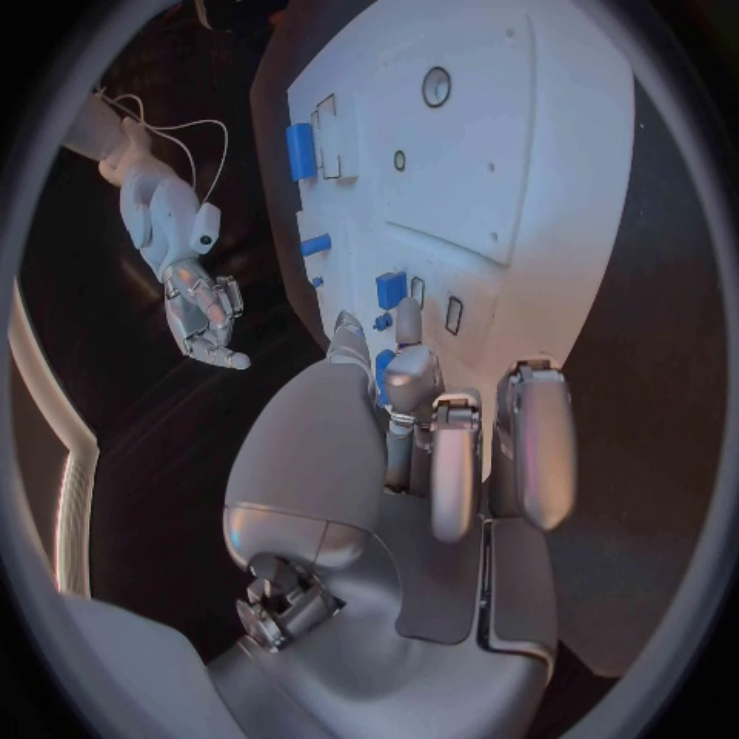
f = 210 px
> Give me the range from the camera to point (502,228).
[A] 3.7 cm
[B] 5.8 cm
[C] 9.2 cm
C
> In this picture, how far from the camera is point (333,305)?
[A] 18.6 cm
[B] 31.6 cm
B
> Of the two, point (445,287) and point (336,180), which one is farther back?
[A] point (336,180)
[B] point (445,287)
A
> How far does the camera sit from point (396,200)?
[A] 7.5 cm
[B] 14.2 cm
B
